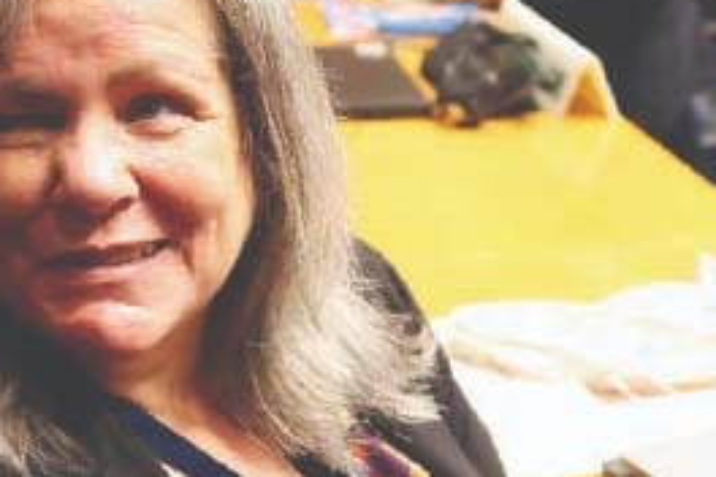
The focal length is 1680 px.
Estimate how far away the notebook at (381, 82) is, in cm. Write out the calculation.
Endpoints: (316, 47), (430, 114)
True span ≈ 23.8 cm
Apparent span = √((430 − 316)² + (114 − 47)²) = 132 px
Distance = focal length × true span ÷ apparent span = 1680 × 23.8 ÷ 132 = 302.9 cm
